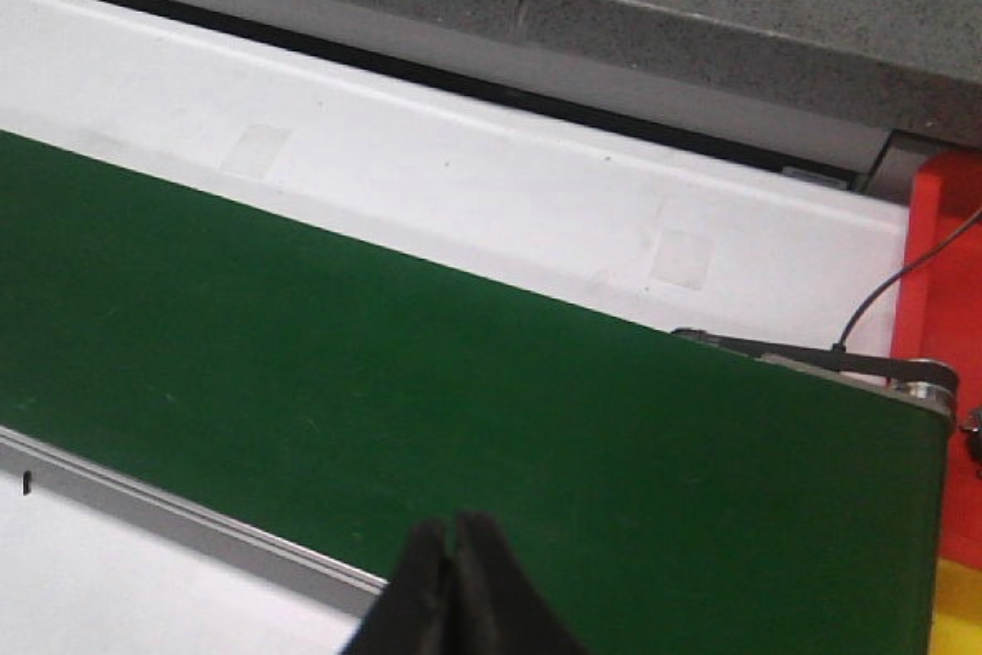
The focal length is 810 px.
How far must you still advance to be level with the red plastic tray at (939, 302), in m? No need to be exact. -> Roughly 0.33 metres ahead of the tips.
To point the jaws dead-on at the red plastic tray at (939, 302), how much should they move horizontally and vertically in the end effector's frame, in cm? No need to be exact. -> Shift 26 centimetres to the right and 6 centimetres down.
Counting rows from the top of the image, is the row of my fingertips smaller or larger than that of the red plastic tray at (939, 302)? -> The row number is larger for the fingertips.
